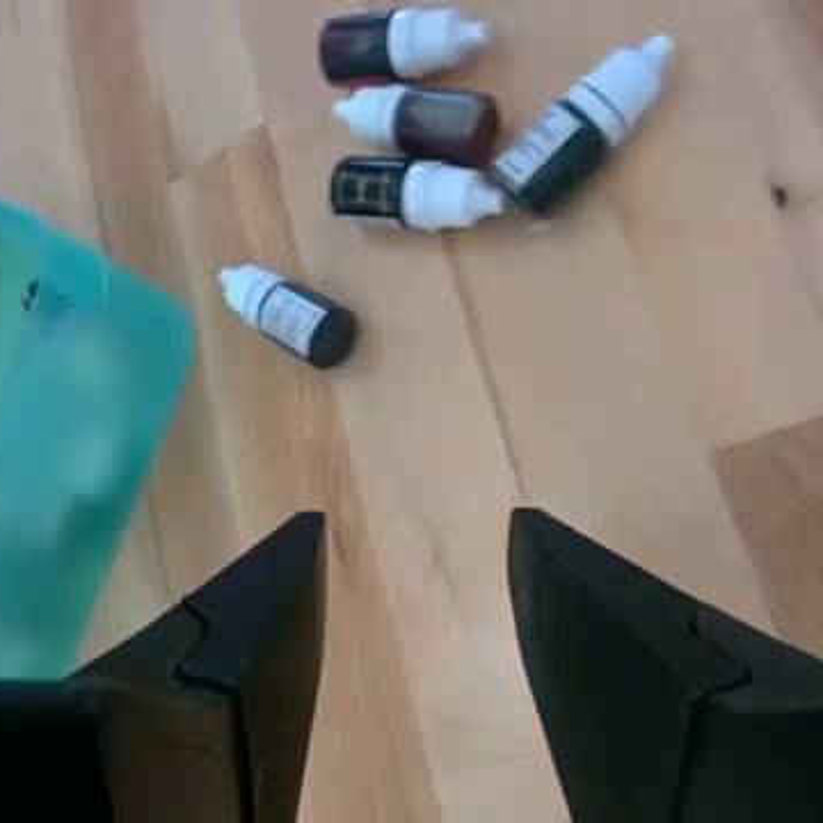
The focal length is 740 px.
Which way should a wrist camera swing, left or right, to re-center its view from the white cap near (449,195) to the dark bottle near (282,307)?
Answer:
left
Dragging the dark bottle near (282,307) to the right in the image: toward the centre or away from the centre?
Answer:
toward the centre
